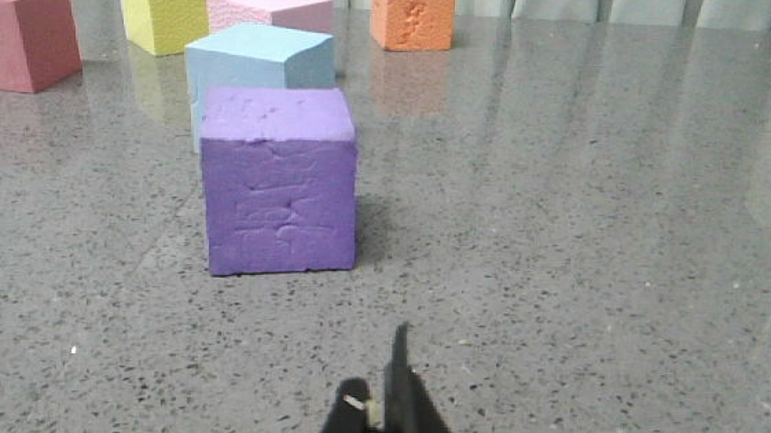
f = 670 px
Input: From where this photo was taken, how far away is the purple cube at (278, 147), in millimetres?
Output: 250 mm
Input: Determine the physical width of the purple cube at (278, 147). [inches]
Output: 2 in
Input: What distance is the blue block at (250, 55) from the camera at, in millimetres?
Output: 338 mm
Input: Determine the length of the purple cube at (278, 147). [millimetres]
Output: 79 mm
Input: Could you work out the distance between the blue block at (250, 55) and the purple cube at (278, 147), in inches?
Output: 4 in
